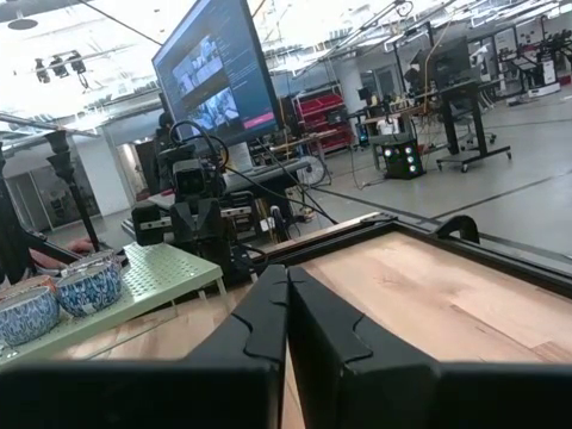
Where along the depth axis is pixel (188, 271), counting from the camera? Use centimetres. 41.0 cm
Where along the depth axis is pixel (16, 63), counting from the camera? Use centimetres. 433.6 cm
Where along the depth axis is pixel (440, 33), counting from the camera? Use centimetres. 529.8 cm
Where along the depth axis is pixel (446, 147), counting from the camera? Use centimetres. 544.6 cm
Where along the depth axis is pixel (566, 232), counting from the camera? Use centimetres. 259.8 cm
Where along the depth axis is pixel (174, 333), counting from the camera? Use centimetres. 62.7 cm
